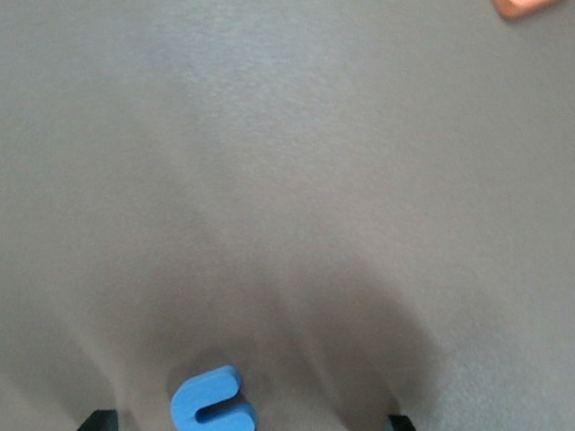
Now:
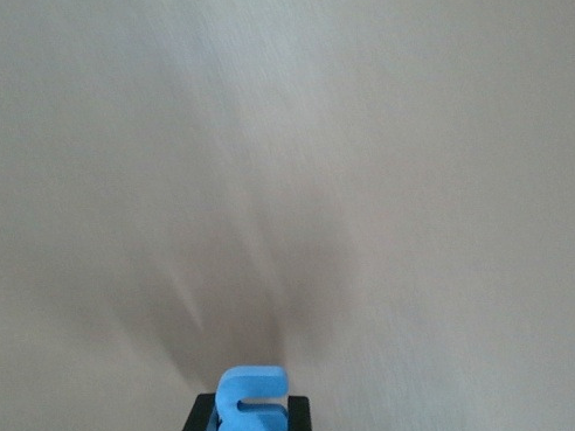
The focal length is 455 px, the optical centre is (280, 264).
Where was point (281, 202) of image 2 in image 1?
[429, 352]
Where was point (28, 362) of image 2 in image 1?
out of view
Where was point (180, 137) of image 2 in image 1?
[301, 299]
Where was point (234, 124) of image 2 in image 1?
[361, 274]
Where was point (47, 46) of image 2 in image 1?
[135, 226]
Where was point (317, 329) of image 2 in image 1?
out of view
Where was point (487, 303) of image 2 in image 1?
out of view
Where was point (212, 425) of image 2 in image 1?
on the gripper
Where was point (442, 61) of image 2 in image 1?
out of view
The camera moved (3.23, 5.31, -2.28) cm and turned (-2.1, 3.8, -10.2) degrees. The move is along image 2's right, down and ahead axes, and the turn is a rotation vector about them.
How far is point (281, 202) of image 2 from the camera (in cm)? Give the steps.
Same point in image 1: (429, 352)
Lens distortion: small
Corrected for the turn = (429, 352) rotated by (2.1, -3.8, 10.2) degrees = (380, 355)
Parallax in y = 355 - 202 = 153 px
Pixels from centre = 355 - 264 = 91 px
Depth = (focal length * move down - pixels from centre * move ahead) / parallax = (455 * 5.31 - 91 * (-2.28)) / 153 = (2416.05 - (-207.48)) / 153 = 2623.53 / 153 = 17.1 cm
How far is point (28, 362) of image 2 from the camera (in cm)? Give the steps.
Same point in image 1: out of view, so can't triangulate
Depth by eye ≈ 18.1 cm
